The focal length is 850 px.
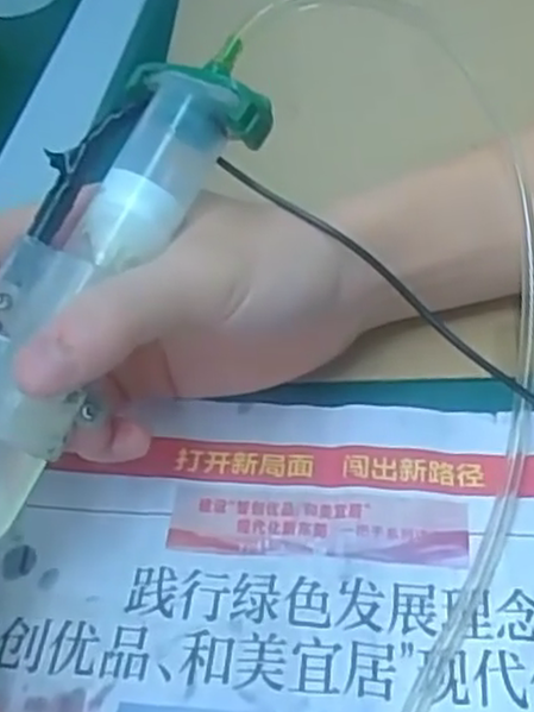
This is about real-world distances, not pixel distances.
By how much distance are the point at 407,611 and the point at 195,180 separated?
6.10 inches

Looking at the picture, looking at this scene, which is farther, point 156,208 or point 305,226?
point 305,226

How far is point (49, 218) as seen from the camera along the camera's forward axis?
0.831ft

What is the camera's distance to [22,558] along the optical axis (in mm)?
290

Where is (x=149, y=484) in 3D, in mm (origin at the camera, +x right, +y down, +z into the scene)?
(-41, 44, 302)

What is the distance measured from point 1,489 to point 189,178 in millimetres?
114

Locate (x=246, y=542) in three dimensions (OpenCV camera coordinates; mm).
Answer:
(-6, 61, 287)

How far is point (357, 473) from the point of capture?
0.974 feet

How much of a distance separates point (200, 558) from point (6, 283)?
0.108 m

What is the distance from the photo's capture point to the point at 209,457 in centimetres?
30.8

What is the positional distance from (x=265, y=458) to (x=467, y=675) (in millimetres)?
98

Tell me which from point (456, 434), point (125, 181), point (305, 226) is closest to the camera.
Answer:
point (125, 181)

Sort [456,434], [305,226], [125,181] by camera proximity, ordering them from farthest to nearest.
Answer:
[456,434]
[305,226]
[125,181]

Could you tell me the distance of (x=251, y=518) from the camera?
0.958 ft

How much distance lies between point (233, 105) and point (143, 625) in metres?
0.162

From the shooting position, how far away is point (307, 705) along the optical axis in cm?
25.3

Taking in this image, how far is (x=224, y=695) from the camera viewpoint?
10.14 inches

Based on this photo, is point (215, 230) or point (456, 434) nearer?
point (215, 230)

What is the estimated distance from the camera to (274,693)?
25.6cm

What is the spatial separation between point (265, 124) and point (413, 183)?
0.078 meters

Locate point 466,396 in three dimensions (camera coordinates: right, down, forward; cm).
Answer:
(7.4, 1.5, 31.1)

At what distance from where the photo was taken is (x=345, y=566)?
0.277 m

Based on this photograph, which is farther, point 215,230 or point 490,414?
point 490,414
